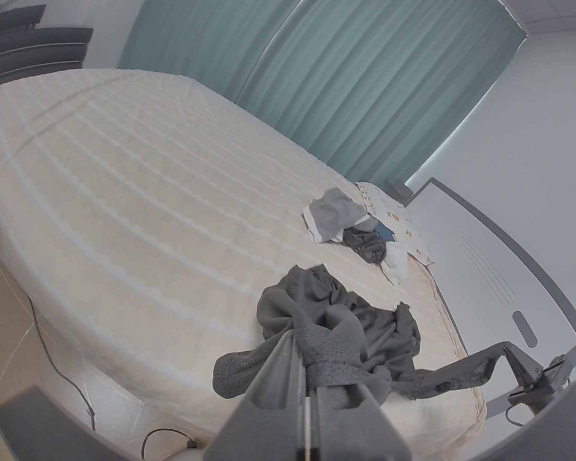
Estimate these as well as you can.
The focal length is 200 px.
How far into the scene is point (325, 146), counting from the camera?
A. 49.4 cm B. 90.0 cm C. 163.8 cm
C.
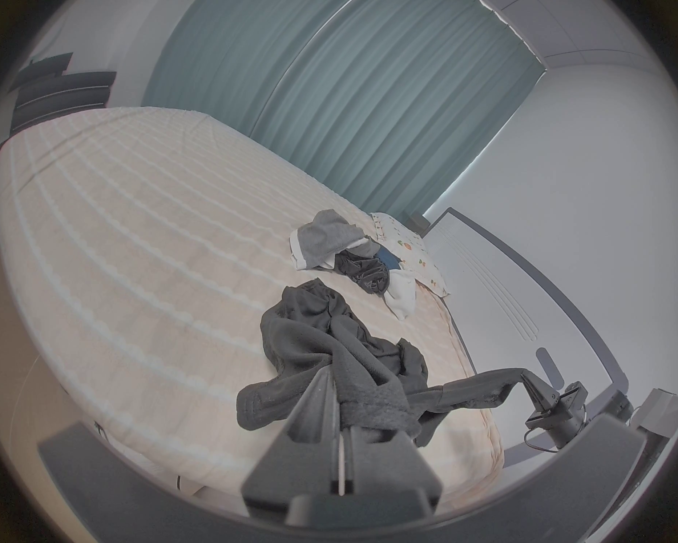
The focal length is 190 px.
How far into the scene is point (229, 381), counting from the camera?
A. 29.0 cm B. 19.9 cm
B.
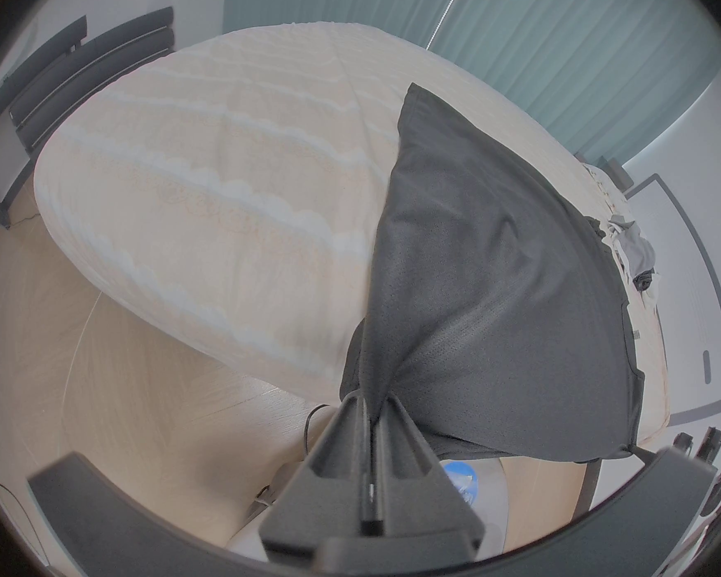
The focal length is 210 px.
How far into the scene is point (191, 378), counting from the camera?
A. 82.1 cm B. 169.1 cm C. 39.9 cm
C.
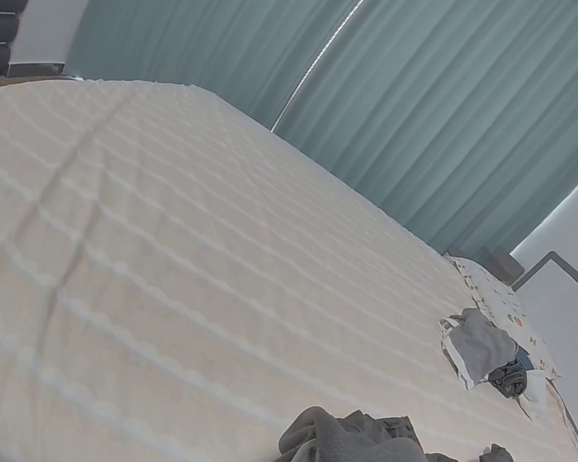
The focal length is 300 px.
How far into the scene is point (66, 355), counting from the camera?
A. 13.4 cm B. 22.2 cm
B.
